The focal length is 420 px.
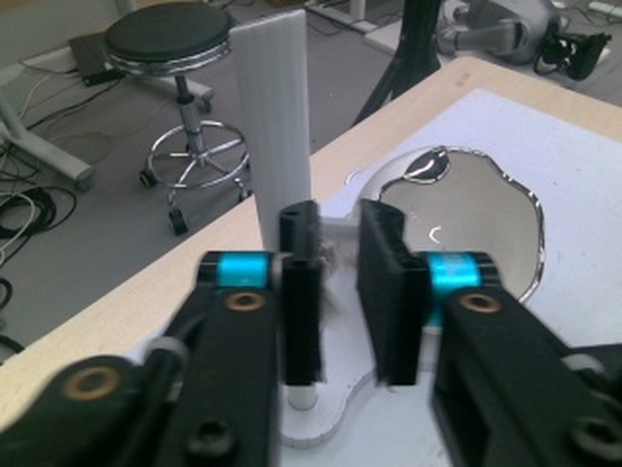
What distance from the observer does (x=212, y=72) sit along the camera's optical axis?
5.981 ft

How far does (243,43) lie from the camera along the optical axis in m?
0.106

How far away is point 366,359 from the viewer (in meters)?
0.301

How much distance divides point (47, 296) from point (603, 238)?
1212mm

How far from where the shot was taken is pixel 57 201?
1.327m

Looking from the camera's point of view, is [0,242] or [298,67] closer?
[298,67]

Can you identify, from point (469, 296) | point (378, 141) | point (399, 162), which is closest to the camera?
point (469, 296)

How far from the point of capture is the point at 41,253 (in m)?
1.192

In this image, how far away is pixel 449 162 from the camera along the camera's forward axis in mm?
293

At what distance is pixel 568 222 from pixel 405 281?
39.6 centimetres

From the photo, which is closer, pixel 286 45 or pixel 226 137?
pixel 286 45

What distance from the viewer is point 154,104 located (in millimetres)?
1684

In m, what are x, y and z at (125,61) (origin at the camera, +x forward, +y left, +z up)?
(0.918, 0.411, 0.380)

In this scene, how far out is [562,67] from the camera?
5.562 feet

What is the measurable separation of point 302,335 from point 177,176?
53.27 inches

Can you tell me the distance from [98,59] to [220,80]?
56.4 cm

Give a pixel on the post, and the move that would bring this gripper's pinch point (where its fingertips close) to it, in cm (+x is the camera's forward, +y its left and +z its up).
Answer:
(273, 117), offset (0.6, 1.8, 4.0)

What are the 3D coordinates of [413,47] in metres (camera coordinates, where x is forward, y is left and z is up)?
(1.303, -0.313, 0.573)
